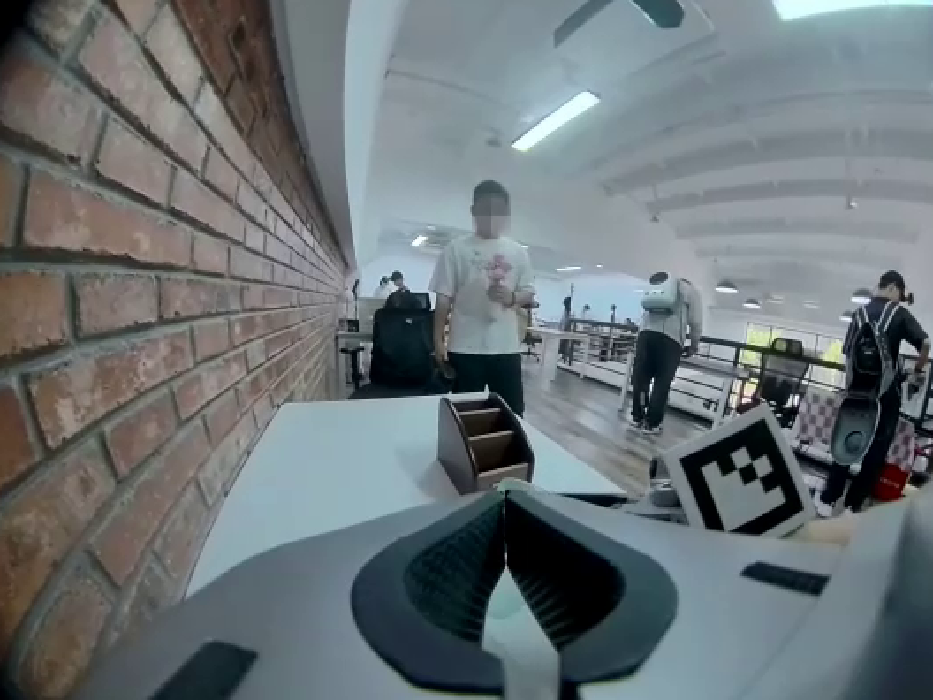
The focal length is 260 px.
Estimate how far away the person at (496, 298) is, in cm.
128.9
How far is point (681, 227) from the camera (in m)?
4.08
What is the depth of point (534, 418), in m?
2.59
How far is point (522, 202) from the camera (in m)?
3.30
